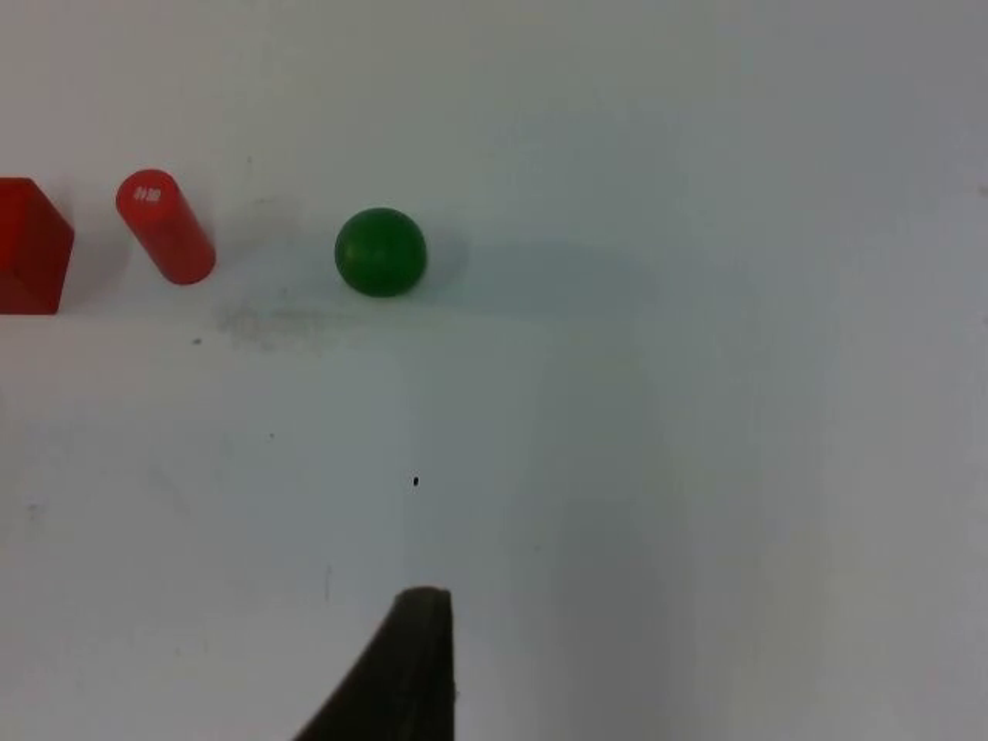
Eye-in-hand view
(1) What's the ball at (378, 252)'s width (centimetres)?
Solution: To fit around the ball at (378, 252), the fingers should spread 4.4 cm.
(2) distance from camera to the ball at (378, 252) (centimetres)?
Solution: The camera is separated from the ball at (378, 252) by 44.4 cm.
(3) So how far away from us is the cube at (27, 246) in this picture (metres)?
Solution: The cube at (27, 246) appears at a camera distance of 0.441 m.
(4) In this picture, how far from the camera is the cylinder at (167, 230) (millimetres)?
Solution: The cylinder at (167, 230) sits 436 mm from the camera.
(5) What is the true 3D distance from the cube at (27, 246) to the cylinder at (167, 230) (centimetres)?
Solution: In the real scene, the cube at (27, 246) and the cylinder at (167, 230) are separated by 6.7 cm, point to point.
